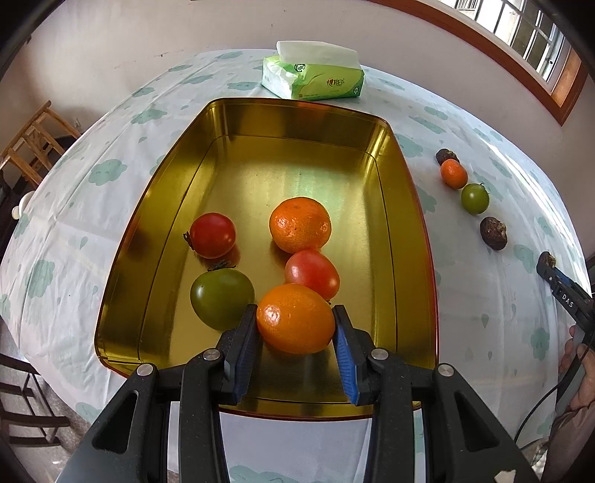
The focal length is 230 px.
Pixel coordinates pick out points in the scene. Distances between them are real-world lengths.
> Length of the straight line joining the spot at pixel (215, 136) and the spot at pixel (244, 92)?
About 14.7 centimeters
> Depth of the spot at pixel (171, 257) from the viewer?
About 15.2 centimeters
> How far away from the viewer does the spot at pixel (244, 92) sit?
About 28.2 centimeters
> Distance of the spot at pixel (268, 396) from camera < 30 centimeters? Return a boolean.
True
> Which is at a greater distance from the camera, the spot at pixel (147, 217) or the spot at pixel (118, 242)?
The spot at pixel (118, 242)
